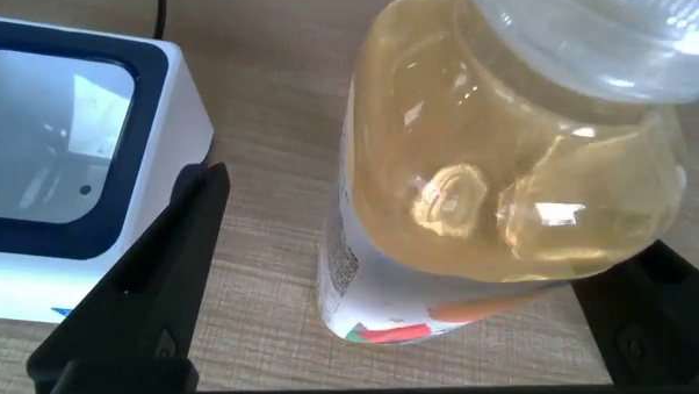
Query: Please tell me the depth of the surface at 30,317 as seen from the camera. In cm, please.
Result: Around 16.0 cm
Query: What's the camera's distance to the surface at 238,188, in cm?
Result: Around 21.1 cm
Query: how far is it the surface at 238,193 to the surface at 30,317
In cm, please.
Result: Around 10.5 cm
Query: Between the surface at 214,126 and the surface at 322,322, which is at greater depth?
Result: The surface at 214,126
